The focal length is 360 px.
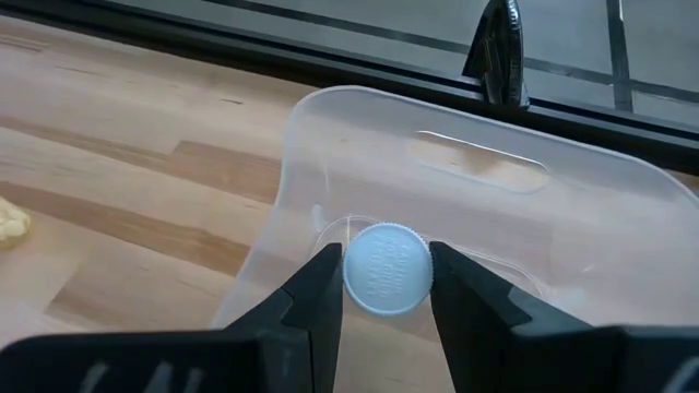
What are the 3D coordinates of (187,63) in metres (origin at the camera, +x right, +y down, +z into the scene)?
(-0.123, -0.095, 0.251)

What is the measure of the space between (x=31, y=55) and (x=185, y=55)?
0.10 metres

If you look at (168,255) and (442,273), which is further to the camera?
(168,255)

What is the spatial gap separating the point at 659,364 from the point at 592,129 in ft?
0.72

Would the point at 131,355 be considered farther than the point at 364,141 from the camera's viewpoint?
No

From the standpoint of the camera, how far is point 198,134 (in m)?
0.22

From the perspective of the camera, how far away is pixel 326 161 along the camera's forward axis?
0.21m

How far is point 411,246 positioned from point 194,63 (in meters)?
0.23

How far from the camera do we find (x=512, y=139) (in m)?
0.19

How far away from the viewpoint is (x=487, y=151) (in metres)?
0.23

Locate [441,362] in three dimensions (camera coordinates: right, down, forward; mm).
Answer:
(38, 76, 160)

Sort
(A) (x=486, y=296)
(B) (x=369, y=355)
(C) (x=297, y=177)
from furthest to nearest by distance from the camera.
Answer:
1. (C) (x=297, y=177)
2. (B) (x=369, y=355)
3. (A) (x=486, y=296)

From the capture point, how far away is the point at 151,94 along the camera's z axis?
0.768ft

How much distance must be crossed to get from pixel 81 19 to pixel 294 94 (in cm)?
18.0

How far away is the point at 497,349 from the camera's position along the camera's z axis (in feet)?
0.21

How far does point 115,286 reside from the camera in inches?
6.73

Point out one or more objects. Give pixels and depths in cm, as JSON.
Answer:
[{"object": "white-capped bottle", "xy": [388, 269], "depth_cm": 10.0}]

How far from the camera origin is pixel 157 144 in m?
0.21
